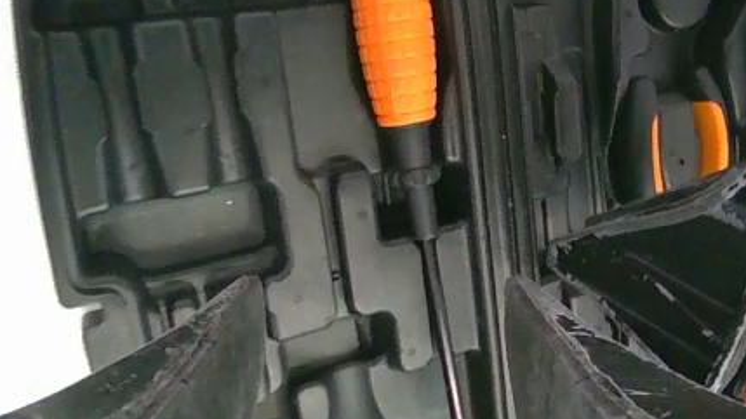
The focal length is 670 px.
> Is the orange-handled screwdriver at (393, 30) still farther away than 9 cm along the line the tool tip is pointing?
Yes.
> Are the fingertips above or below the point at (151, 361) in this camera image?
Above.
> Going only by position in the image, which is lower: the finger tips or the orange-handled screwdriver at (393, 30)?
The finger tips.
